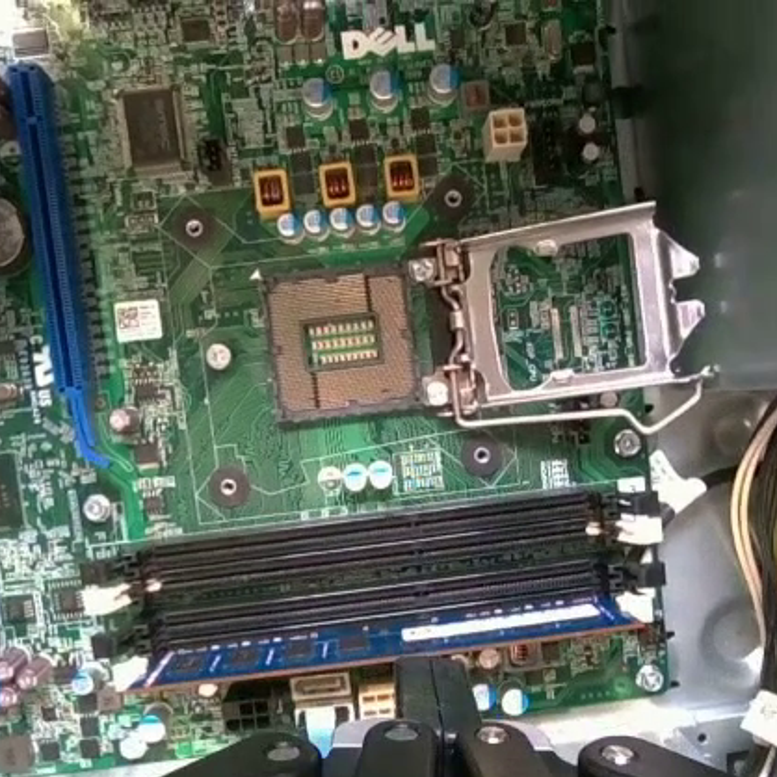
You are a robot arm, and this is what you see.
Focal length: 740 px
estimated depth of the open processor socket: 21 centimeters
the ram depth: 20 centimeters
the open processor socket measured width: 4 centimeters
